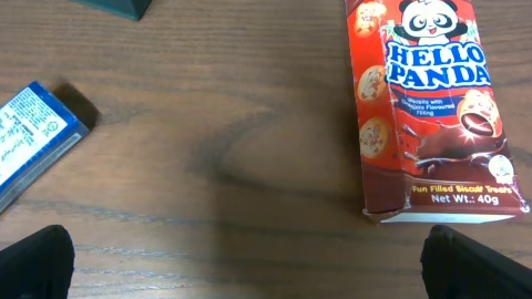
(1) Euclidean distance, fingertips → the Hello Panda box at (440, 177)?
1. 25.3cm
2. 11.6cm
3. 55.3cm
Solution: 2.
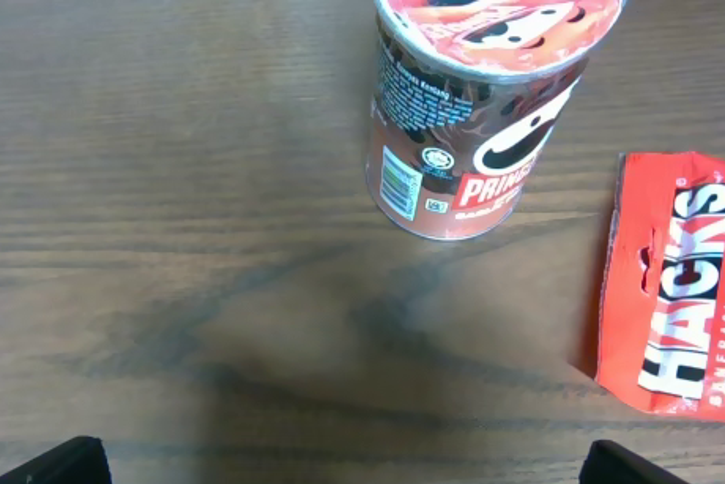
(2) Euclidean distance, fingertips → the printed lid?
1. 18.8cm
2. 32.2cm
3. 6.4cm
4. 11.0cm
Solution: 4.
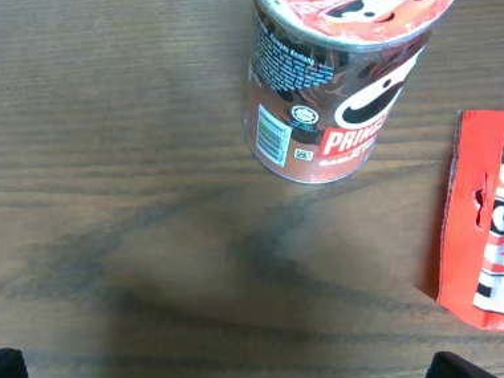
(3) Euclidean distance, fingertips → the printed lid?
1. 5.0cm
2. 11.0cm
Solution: 2.
